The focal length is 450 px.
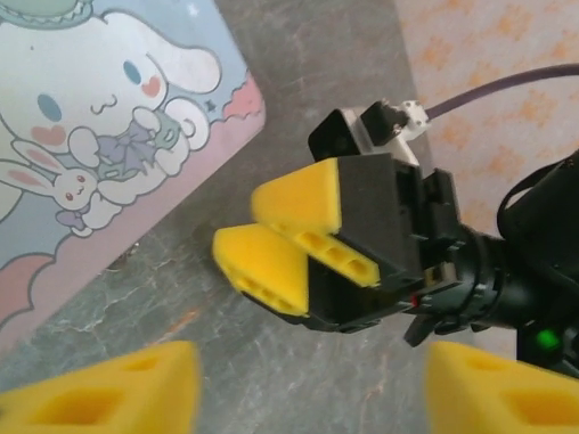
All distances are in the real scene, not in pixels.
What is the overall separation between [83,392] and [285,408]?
245 millimetres

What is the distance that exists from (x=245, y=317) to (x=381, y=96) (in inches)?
15.04

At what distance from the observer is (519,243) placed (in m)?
0.24

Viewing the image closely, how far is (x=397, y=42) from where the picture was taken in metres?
0.67

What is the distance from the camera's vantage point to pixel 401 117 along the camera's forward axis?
0.27 meters

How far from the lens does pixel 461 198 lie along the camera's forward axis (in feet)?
2.37

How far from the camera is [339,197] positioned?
0.604 ft

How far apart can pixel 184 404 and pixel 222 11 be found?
306 millimetres

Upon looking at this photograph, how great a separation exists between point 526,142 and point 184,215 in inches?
23.56

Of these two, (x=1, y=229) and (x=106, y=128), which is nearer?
(x=1, y=229)

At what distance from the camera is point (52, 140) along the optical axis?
4.94 inches

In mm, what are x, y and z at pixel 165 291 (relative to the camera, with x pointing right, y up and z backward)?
(-65, -39, -239)

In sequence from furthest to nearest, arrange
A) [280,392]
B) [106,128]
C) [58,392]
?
[280,392] → [106,128] → [58,392]

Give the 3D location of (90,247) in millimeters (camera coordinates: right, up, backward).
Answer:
(-57, -9, -129)

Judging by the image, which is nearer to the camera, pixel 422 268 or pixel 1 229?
pixel 1 229

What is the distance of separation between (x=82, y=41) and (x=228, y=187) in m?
0.16

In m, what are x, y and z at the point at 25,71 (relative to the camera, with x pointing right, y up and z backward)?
(-0.073, 0.040, -0.123)

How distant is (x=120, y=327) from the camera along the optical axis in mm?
214

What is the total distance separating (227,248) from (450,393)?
0.550 ft

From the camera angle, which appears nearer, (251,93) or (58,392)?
(58,392)

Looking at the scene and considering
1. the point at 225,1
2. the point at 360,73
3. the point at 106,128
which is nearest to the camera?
the point at 106,128

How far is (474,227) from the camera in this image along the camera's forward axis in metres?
0.71

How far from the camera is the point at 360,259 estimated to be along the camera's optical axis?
0.613 feet
